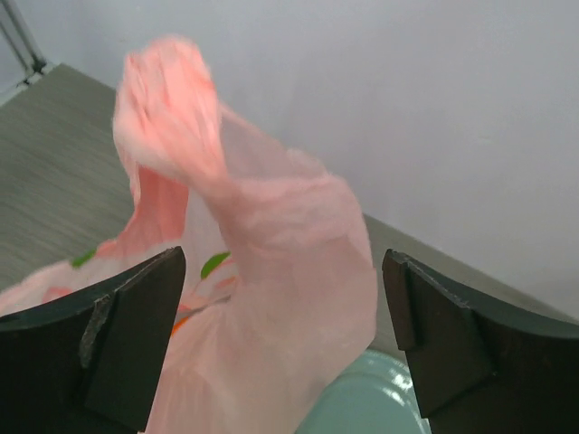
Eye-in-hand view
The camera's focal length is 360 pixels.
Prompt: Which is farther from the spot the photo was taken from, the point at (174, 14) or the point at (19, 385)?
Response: The point at (174, 14).

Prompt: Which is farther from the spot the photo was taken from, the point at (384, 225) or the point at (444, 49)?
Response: The point at (384, 225).

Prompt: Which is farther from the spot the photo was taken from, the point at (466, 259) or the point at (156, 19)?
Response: The point at (466, 259).

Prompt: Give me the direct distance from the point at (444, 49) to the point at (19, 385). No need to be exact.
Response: 357mm.

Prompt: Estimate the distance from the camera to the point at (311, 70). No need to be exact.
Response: 387mm.

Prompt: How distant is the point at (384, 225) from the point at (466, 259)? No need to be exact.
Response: 129mm.

